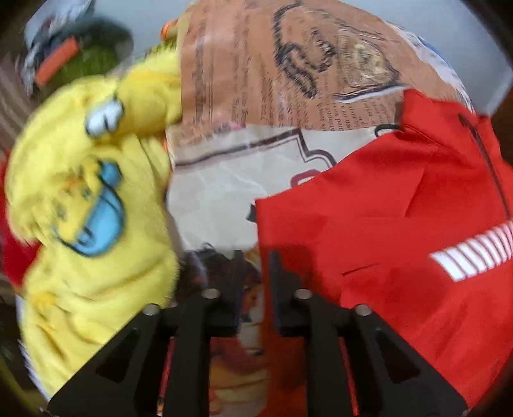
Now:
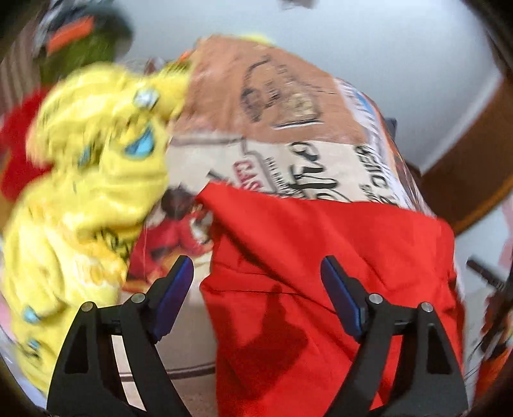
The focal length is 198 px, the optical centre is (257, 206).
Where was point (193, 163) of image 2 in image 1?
[220, 197]
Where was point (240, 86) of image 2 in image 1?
[270, 44]
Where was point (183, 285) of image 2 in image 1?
on the gripper
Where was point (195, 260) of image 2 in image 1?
[245, 378]
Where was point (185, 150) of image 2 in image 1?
[202, 174]
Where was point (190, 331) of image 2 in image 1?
out of view
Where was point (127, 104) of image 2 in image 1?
[75, 141]
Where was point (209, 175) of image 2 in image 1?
[251, 216]
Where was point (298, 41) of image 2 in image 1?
out of view
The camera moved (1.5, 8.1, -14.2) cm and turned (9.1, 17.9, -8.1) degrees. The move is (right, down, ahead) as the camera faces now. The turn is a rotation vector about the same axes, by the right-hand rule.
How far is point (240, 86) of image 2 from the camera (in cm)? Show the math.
Same point in image 1: (270, 44)
Lens distortion: too large to triangulate
Depth by eye ≈ 33.4 cm
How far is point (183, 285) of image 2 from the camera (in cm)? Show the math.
Same point in image 1: it moves with the camera, so can't triangulate
Depth by eye ≈ 9.2 cm
